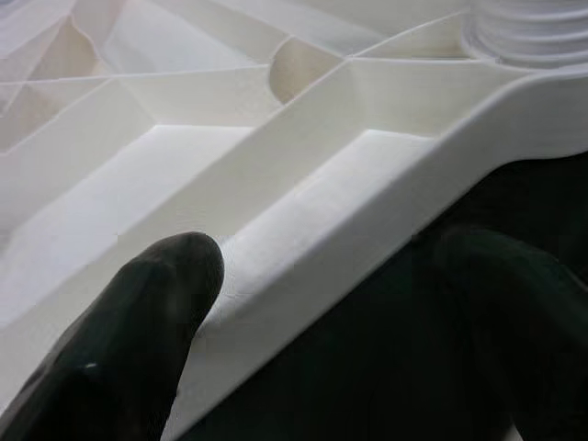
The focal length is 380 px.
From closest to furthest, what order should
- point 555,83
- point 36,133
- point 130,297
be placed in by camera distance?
point 130,297 → point 555,83 → point 36,133

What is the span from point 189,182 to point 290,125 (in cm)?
3.8

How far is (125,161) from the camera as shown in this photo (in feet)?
0.612

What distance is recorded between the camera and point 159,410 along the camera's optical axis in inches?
2.64

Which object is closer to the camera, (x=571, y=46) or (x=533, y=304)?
(x=533, y=304)

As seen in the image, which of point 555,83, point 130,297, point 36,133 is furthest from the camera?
point 36,133

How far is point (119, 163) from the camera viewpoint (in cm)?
18.7

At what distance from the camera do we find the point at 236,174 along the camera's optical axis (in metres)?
0.123

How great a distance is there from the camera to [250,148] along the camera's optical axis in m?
0.121

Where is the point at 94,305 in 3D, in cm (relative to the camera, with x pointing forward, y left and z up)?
(6.3, 3.4, -1.4)

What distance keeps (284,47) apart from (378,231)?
8.3cm

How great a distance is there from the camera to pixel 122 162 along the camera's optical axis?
187mm

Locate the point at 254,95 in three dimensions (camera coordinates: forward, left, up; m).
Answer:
(0.152, 0.018, 0.051)

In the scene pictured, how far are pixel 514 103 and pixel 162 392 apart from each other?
10.4 cm

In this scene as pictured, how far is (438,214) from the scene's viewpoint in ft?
0.360

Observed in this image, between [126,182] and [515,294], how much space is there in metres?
0.164

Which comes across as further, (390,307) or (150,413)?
(390,307)

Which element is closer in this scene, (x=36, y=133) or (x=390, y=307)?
(x=390, y=307)

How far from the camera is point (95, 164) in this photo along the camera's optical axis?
0.190 meters

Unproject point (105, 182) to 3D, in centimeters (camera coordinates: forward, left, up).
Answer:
(18.2, 9.4, 1.8)

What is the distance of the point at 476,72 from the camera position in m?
0.101

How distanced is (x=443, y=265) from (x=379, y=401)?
0.123 ft

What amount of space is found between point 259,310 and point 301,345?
20 millimetres
